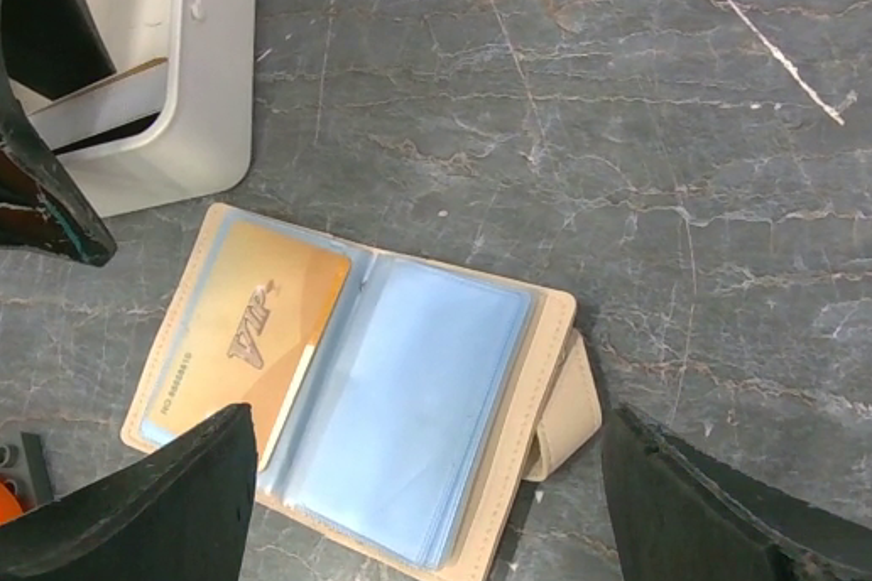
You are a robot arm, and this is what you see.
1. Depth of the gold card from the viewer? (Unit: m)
0.276 m
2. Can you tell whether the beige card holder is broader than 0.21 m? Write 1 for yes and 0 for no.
0
